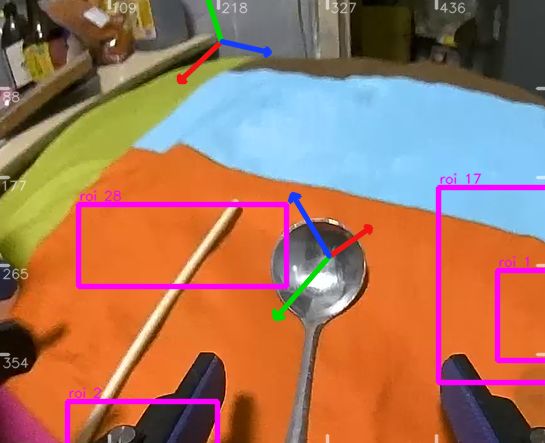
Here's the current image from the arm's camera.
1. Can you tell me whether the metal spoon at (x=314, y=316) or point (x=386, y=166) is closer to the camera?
The metal spoon at (x=314, y=316).
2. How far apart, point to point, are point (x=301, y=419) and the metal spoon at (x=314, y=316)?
Around 4.8 centimetres.
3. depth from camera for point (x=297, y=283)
Around 17.1 centimetres.
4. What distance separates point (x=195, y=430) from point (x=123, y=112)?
Around 37.9 centimetres.
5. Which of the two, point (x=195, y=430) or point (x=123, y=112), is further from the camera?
Point (x=123, y=112).
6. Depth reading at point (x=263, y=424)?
Around 12.9 centimetres.
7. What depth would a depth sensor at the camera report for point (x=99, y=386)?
Around 15.1 centimetres.
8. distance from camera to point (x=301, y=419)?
Around 12.8 centimetres.
